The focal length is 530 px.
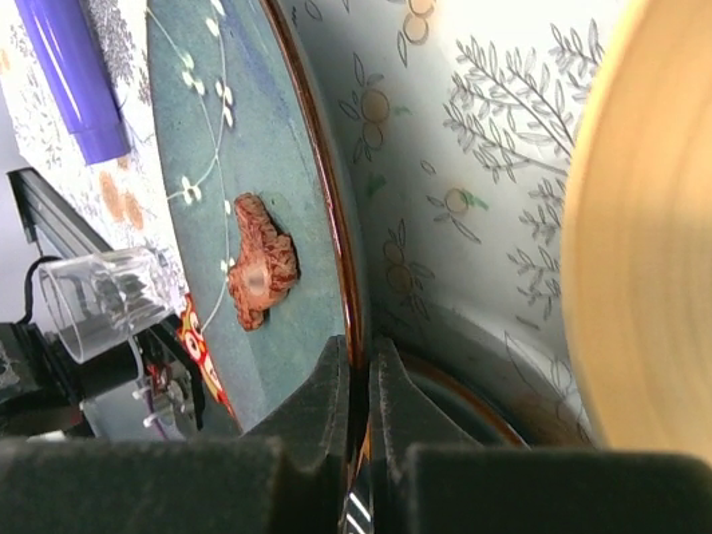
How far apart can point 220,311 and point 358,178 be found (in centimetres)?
12.5

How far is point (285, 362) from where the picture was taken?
0.21 m

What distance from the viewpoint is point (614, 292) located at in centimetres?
11.1

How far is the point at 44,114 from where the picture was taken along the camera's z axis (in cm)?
46.0

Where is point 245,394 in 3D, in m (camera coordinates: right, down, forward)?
(-0.053, 0.062, 0.254)

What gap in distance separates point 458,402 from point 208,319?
6.36 inches

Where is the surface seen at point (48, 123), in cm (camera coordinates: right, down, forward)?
(-26.8, -12.5, 46.3)

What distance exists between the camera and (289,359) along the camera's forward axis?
0.683 feet

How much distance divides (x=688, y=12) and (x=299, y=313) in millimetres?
143

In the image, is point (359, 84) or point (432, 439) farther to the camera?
point (359, 84)

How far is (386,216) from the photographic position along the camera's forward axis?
187mm

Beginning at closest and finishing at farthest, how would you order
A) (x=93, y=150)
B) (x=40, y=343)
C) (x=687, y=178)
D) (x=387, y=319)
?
(x=687, y=178) < (x=387, y=319) < (x=93, y=150) < (x=40, y=343)

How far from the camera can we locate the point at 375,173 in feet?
0.60

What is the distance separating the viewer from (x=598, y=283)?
0.361 ft

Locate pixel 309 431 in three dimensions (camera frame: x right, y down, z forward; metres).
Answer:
(-0.007, 0.025, 0.080)

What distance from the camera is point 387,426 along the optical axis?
0.08 m

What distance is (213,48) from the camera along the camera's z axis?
0.21m

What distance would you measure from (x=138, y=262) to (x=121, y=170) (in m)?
0.07

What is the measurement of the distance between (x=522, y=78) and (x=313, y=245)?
0.08m

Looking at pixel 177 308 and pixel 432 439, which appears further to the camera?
pixel 177 308

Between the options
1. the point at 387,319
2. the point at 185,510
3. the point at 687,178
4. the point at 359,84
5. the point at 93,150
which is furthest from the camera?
the point at 93,150

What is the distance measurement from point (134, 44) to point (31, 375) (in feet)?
0.79

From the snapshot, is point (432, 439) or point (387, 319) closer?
point (432, 439)
